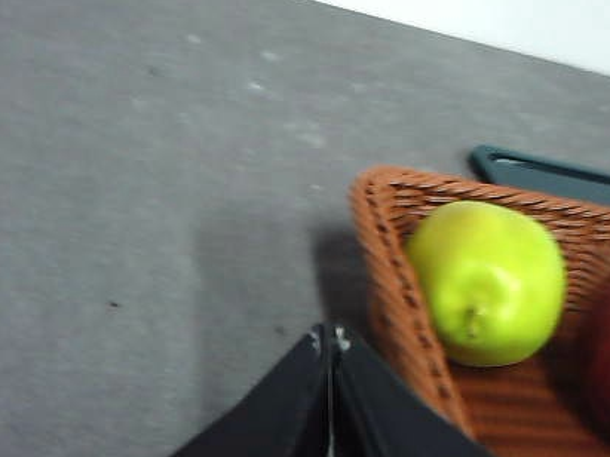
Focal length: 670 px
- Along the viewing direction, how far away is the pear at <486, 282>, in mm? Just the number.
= 258
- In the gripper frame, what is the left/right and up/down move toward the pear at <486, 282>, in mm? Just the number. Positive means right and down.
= (+60, +45)
